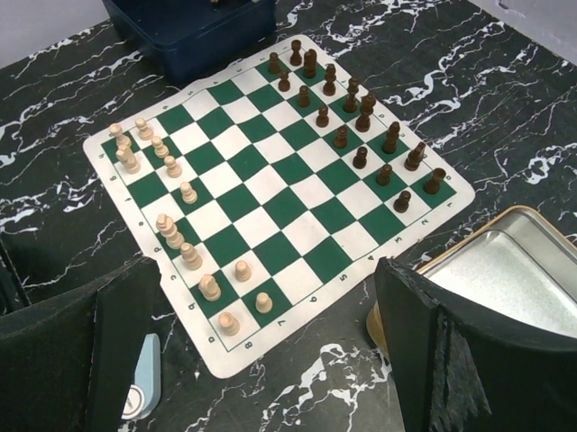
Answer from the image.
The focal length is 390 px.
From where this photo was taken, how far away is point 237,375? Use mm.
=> About 347 millimetres from the camera.
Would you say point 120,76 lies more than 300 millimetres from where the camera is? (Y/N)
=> Y
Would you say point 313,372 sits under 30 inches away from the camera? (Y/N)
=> Y
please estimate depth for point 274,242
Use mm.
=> I'd estimate 406 millimetres.
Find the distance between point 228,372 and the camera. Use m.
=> 0.348 metres, roughly.
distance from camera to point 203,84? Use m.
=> It's roughly 0.510 metres from the lens.
